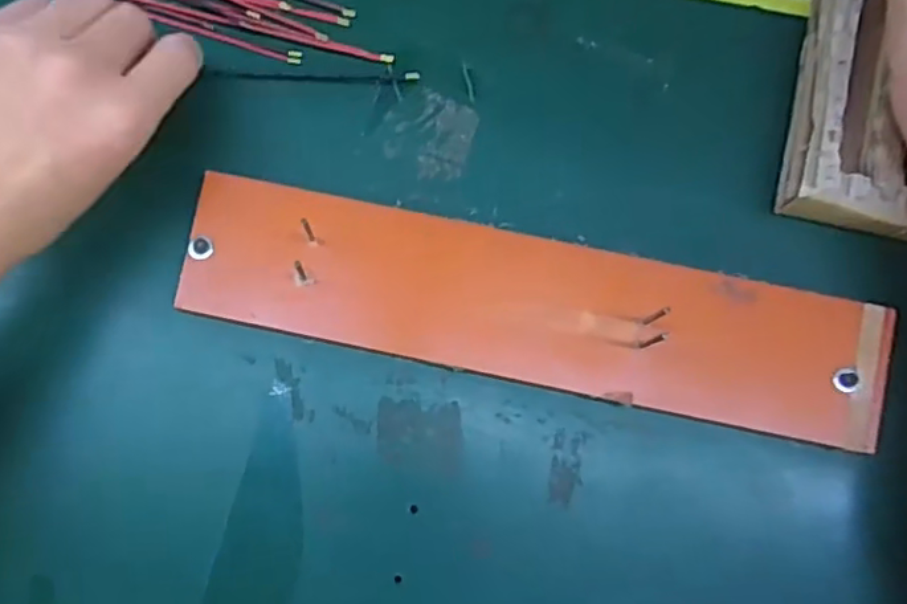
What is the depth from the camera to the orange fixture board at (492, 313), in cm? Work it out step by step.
Opposite edges: (188, 241), (887, 386)
Real size parallel to the image plane ≈ 34.8 cm
Size in pixels = √((887 − 188)² + (386 − 241)²) = 714 px
Focal length ≈ 750 px
Depth = focal length × real size ÷ size in pixels = 750 × 34.8 ÷ 714 = 36.6 cm
